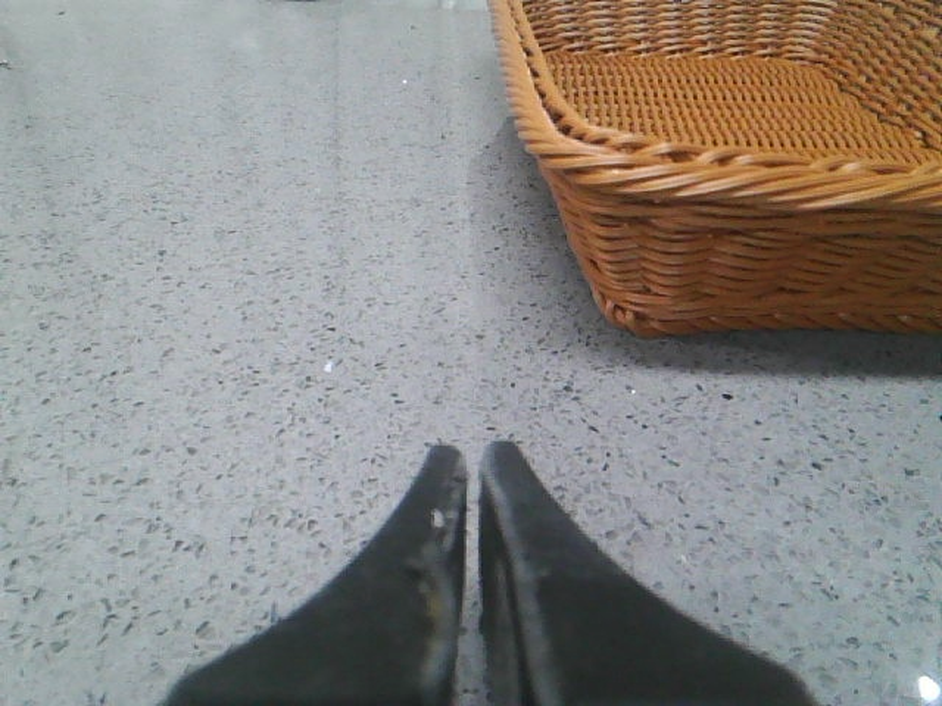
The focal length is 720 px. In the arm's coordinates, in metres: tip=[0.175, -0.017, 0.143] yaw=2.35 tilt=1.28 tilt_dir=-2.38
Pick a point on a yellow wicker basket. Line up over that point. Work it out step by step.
Yellow wicker basket: at (738, 153)
Going straight down, the gripper lands at: (452, 650)
Error right in the image ≈ 0.060 m
Error up in the image ≈ 0.086 m
Image right, in the arm's axes = (cos(yaw), sin(yaw)) = (cos(2.35), sin(2.35)) = (-0.703, 0.711)
Image up, in the arm's axes = (-sin(yaw), cos(yaw)) = (-0.711, -0.703)
Move = error right × image right + error up × image up = 0.060 × (-0.703, 0.711) + 0.086 × (-0.711, -0.703) = (-0.103, -0.018) m
Goal = tip + move = (0.175, -0.017) + (-0.103, -0.018) = (0.072, -0.035) m
Distance to move = √((-0.103)² + (-0.018)²) = 0.105 m
Lined up before moving (within 0.02 m)? 0.105 ≥ 0.02, so no
